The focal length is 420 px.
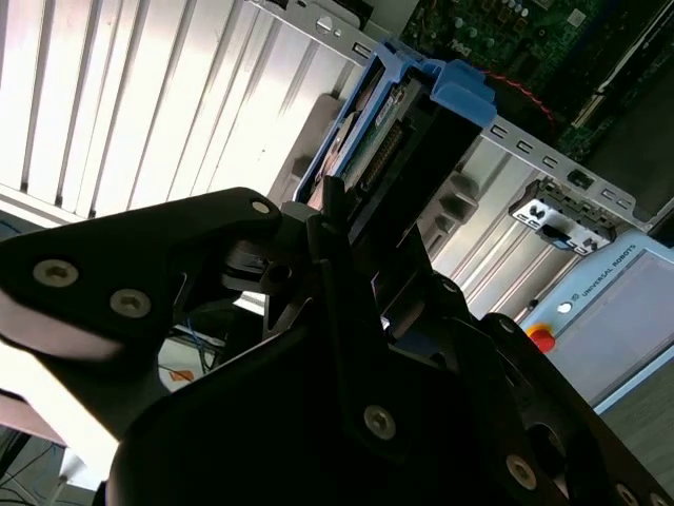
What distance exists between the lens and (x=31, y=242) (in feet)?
0.232

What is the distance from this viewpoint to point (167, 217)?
0.092m

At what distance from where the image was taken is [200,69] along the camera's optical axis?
1.374 feet

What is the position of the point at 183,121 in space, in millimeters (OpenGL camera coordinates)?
(-164, 138, -446)

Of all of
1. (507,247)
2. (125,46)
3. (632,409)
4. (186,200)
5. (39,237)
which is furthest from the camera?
(632,409)

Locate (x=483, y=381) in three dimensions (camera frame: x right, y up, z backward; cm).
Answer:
(3.1, -2.7, -8.7)

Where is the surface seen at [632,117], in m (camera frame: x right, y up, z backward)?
(0.288, 0.129, -0.400)

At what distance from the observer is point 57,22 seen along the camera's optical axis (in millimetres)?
399

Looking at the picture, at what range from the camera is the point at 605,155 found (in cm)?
41.3

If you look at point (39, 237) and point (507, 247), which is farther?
point (507, 247)

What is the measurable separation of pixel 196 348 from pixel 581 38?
146.7cm

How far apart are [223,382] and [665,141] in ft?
1.406

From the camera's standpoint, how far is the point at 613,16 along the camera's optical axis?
0.354 m

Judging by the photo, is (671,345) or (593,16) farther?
(671,345)

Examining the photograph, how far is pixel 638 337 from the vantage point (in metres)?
0.548

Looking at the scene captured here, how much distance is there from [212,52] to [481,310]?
1.480 ft

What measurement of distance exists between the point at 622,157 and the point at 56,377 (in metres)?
0.465

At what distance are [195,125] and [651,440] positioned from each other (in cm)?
252.2

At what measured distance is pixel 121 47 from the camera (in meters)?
0.410

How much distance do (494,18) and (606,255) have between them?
287mm

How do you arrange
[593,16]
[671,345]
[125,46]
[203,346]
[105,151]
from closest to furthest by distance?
[593,16] < [125,46] < [105,151] < [671,345] < [203,346]

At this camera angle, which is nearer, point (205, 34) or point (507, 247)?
point (205, 34)

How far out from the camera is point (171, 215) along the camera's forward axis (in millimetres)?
92
